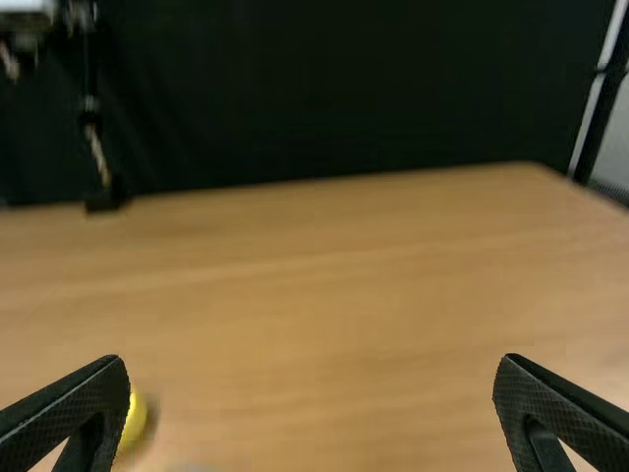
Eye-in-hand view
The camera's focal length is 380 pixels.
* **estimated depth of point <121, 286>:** 402 mm
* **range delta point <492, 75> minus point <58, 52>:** 103 mm
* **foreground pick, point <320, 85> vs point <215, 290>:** point <215, 290>
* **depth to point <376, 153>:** 733 mm
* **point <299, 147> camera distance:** 711 mm
